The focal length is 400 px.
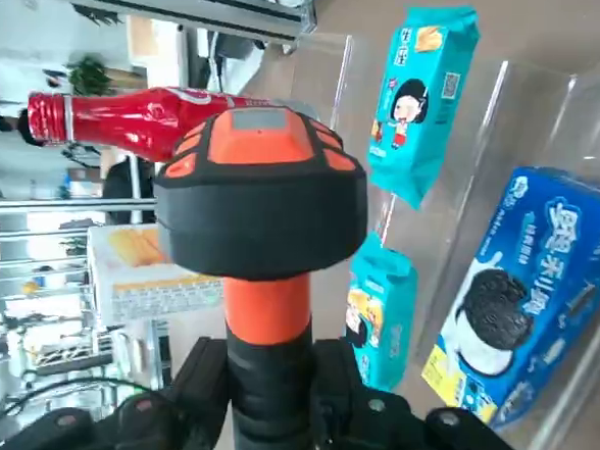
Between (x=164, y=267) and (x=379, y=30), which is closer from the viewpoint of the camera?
(x=164, y=267)

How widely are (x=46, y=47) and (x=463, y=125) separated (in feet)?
19.148

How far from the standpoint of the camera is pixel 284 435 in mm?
117

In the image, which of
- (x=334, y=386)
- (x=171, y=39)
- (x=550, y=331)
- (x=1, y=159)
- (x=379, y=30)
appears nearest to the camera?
(x=334, y=386)

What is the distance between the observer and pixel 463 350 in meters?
0.274

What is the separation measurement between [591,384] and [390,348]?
14.6 cm

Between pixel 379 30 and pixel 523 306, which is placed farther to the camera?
pixel 379 30

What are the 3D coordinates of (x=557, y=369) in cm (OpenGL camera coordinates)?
(19.5, -11.0, -29.5)

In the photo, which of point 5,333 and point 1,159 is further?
point 1,159

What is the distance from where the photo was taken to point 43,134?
0.228 metres

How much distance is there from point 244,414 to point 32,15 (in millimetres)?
5715

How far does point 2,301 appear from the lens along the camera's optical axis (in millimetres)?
4521

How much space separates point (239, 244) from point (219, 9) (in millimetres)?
536

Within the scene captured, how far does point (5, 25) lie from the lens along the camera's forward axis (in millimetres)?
4392

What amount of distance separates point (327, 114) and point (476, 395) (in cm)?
22.5

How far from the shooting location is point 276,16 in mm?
565

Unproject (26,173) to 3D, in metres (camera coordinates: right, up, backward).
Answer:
(-3.731, 0.695, -5.338)

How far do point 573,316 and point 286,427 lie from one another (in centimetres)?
20.5

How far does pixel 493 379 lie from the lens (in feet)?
0.831

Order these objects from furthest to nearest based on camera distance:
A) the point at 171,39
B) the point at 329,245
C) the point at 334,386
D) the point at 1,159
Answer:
the point at 1,159 → the point at 171,39 → the point at 334,386 → the point at 329,245

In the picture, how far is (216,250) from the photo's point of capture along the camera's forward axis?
0.085 metres

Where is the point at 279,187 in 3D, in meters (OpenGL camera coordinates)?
(-0.004, 0.008, -0.082)

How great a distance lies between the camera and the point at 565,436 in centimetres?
29.8
